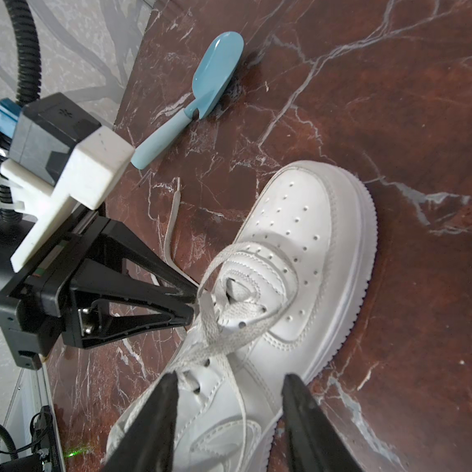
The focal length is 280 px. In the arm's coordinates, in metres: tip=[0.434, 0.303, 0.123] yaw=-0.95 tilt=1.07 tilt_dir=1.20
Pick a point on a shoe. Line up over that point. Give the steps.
Shoe: pixel (273, 323)
Where the gripper would land: (352, 362)
Offset right in the picture: about -0.010 m
Offset up in the picture: about 0.021 m
Picture right, in the arm's axes = (cos(yaw), sin(yaw)) = (cos(-0.95), sin(-0.95)) = (0.582, -0.813)
Picture up, in the arm's axes = (-sin(yaw), cos(yaw)) = (0.813, 0.582)
Move = offset right * picture right + offset up * picture up = -0.010 * (0.582, -0.813) + 0.021 * (0.813, 0.582) = (0.011, 0.020) m
New position = tip + move = (0.434, 0.303) + (0.011, 0.020) = (0.445, 0.323) m
Distance to move = sqrt(0.011^2 + 0.020^2) = 0.023 m
Lined up to begin with (within 0.02 m)? 0.023 >= 0.02, so no
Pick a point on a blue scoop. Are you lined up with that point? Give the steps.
Blue scoop: pixel (221, 58)
Where the gripper would land: (352, 362)
Offset right in the picture: about -0.087 m
Offset up in the picture: about 0.284 m
Picture right, in the arm's axes = (cos(yaw), sin(yaw)) = (cos(-0.95), sin(-0.95)) = (0.582, -0.813)
Picture up, in the arm's axes = (-sin(yaw), cos(yaw)) = (0.813, 0.582)
Move = offset right * picture right + offset up * picture up = -0.087 * (0.582, -0.813) + 0.284 * (0.813, 0.582) = (0.180, 0.236) m
New position = tip + move = (0.434, 0.303) + (0.180, 0.236) = (0.614, 0.539) m
Distance to move = sqrt(0.180^2 + 0.236^2) = 0.297 m
Lined up (within 0.02 m)? 0.297 >= 0.02, so no
